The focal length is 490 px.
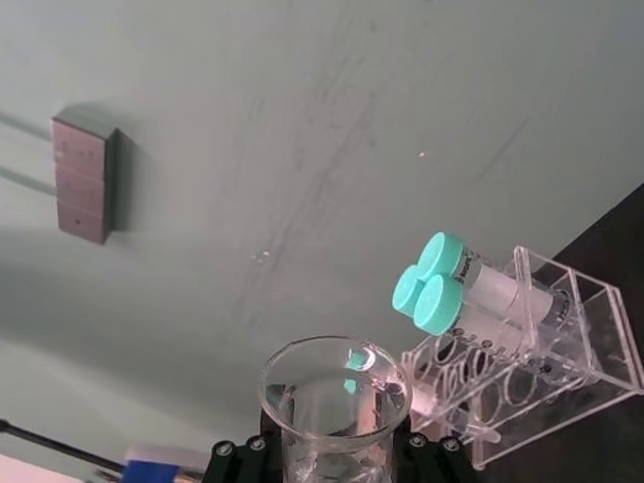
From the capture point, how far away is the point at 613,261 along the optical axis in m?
0.34

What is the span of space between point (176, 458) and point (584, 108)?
678mm

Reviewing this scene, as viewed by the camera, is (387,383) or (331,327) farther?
(331,327)

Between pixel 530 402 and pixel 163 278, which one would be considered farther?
pixel 163 278

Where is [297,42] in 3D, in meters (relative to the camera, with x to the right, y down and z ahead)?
(-0.032, -0.252, 0.607)

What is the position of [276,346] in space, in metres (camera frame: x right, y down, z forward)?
(-0.106, 0.241, 1.121)

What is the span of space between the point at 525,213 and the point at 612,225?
39.6 cm

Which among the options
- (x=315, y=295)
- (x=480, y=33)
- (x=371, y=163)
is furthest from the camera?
(x=315, y=295)

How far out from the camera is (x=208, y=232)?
88.9cm

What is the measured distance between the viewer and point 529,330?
27.3 cm

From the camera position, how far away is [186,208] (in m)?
0.85

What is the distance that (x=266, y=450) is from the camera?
0.436ft

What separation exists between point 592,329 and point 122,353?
48.40 inches

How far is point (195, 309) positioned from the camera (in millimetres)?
1073

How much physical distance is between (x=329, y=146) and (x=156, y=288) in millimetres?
556

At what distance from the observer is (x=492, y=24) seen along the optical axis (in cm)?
55.4

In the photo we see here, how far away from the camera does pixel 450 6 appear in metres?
0.55

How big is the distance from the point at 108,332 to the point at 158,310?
222mm

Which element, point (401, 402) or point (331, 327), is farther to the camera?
point (331, 327)

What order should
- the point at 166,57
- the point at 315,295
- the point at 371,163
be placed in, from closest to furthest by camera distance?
the point at 166,57
the point at 371,163
the point at 315,295

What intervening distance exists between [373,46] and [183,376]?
103.8 cm

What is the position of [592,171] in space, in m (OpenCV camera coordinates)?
(0.361, -0.094, 0.663)

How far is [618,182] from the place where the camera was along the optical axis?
2.190 ft
